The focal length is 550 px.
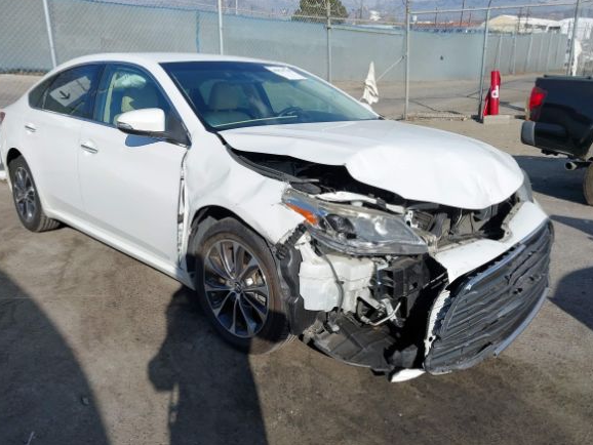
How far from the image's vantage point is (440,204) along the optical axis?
300 centimetres

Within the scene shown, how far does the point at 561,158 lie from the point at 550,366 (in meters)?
6.98

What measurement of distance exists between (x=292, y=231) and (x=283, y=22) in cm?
1894

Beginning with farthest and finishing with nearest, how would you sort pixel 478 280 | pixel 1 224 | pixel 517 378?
pixel 1 224, pixel 517 378, pixel 478 280

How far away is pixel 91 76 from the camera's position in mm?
4374

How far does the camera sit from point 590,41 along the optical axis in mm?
16685

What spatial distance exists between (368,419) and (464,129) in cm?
1047

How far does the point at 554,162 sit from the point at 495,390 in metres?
6.96

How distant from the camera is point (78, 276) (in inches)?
175

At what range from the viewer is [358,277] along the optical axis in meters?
2.73

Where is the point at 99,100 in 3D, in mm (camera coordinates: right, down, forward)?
(-1511, -930, 4170)

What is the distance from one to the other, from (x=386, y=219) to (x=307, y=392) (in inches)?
41.4

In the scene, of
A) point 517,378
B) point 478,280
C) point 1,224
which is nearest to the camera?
point 478,280

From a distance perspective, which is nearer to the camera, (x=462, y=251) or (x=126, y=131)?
(x=462, y=251)

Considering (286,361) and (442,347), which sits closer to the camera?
(442,347)

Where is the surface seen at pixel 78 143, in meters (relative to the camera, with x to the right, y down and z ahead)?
(-1.68, -0.61, 4.20)

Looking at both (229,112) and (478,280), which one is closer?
(478,280)

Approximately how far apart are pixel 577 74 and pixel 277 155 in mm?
16135

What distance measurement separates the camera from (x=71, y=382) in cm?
307

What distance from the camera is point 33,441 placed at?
262 centimetres

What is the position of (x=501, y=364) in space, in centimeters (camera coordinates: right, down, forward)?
(123, 85, 332)

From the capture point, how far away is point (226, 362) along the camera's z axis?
327 centimetres

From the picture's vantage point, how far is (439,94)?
21314 mm
